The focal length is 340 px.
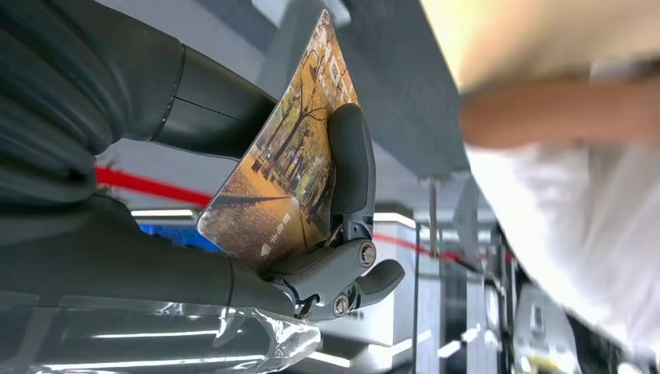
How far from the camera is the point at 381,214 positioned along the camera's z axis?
17.040 ft

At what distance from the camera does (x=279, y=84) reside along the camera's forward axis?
1.199 metres

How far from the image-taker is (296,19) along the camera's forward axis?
1.225 m

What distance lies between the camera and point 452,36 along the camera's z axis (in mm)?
410
